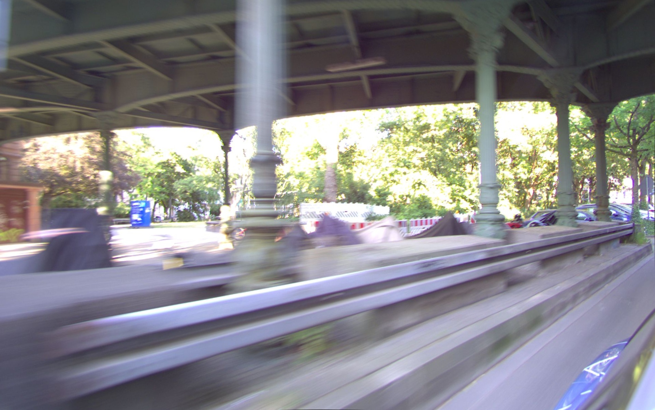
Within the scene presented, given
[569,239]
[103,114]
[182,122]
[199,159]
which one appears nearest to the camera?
[569,239]

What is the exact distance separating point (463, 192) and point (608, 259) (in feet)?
64.4

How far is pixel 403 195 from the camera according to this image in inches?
940

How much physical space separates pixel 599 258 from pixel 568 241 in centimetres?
179

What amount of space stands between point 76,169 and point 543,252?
30.9 m

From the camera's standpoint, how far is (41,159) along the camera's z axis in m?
23.5

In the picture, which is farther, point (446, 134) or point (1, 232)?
point (446, 134)

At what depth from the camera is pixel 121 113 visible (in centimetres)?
1140

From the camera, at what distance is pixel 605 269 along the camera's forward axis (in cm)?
631

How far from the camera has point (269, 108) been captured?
2.59m

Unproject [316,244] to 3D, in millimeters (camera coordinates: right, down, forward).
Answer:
(-107, 621, 5084)

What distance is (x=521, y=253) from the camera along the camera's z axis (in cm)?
479

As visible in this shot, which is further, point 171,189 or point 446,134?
point 171,189

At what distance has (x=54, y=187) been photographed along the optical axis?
95.8 ft

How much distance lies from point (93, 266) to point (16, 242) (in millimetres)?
9828

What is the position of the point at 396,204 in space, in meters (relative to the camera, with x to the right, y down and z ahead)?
(5.38, 0.24, 24.75)

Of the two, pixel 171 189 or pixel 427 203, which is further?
pixel 171 189

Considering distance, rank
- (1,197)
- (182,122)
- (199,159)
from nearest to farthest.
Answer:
(182,122)
(1,197)
(199,159)

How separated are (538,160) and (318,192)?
31159 millimetres

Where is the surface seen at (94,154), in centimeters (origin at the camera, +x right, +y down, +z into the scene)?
(-1986, -391, 2943)

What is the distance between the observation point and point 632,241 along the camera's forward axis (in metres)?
10.8

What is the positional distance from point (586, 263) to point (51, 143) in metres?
31.5

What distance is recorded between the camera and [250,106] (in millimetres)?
2626
